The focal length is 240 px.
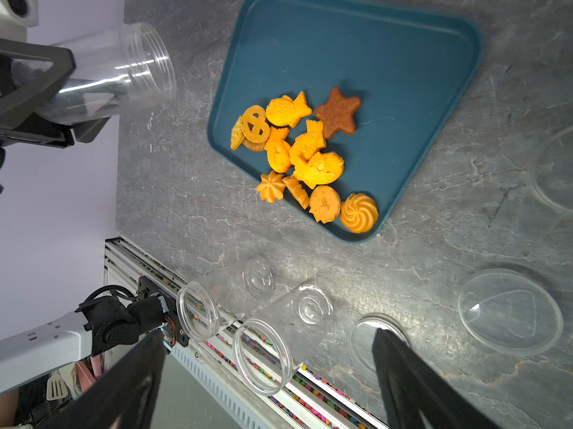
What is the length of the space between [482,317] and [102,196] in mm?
773

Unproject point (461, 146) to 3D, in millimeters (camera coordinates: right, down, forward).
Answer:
(160, -59, 234)

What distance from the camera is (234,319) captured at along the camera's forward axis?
0.412m

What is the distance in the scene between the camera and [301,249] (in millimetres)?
331

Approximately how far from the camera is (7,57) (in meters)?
0.164

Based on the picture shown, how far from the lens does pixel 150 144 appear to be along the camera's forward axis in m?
0.512

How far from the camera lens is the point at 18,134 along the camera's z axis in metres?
0.186

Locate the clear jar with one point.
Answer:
(143, 63)

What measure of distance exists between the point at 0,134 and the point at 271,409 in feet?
1.480

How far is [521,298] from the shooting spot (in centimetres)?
22.1

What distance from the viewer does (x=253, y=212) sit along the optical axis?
371 millimetres

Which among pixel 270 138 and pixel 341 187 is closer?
pixel 341 187

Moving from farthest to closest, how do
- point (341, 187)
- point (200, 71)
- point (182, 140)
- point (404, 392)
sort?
point (182, 140) → point (200, 71) → point (341, 187) → point (404, 392)

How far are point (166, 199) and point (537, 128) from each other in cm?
54.0

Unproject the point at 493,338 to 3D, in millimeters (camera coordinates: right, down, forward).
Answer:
(184, 104, 234)

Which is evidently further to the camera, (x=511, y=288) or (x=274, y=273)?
(x=274, y=273)

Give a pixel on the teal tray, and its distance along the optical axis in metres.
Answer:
[388,56], 0.256 metres

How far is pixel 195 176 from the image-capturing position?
438 mm

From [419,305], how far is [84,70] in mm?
365
